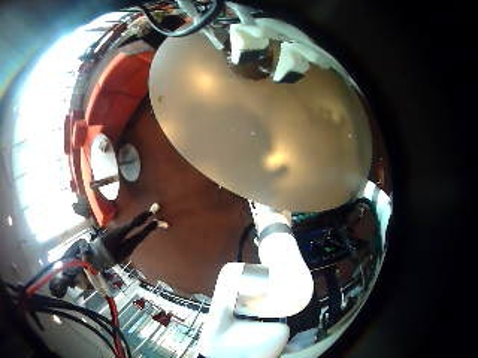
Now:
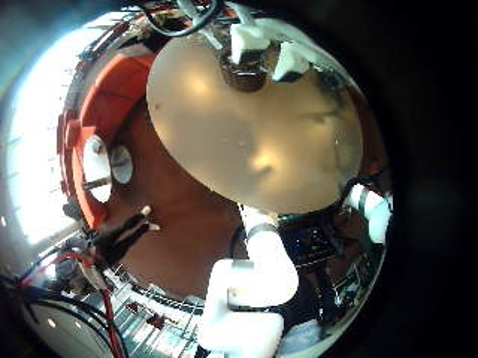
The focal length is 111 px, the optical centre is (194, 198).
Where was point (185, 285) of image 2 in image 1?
[193, 284]
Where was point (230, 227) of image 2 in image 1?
[240, 225]
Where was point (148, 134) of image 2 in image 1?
[154, 133]
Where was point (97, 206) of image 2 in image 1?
[106, 204]
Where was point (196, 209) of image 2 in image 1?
[204, 207]
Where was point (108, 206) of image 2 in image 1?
[116, 204]
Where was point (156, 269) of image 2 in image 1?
[164, 266]
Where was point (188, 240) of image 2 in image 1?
[197, 239]
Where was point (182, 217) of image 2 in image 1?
[191, 215]
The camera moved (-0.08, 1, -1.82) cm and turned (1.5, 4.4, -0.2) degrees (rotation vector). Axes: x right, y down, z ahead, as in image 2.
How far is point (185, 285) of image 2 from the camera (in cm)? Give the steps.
Same point in image 1: (193, 284)
Lens distortion: too large to triangulate
Depth ≈ 209.0 cm
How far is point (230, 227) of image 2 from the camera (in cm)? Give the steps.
Same point in image 1: (240, 225)
Lens distortion: small
Corrected for the turn = (240, 225) rotated by (-1.5, -4.4, 0.2) degrees = (230, 227)
Parallax in x = 230 − 230 = 0 px, too small to triangulate
Depth ≈ 124.2 cm
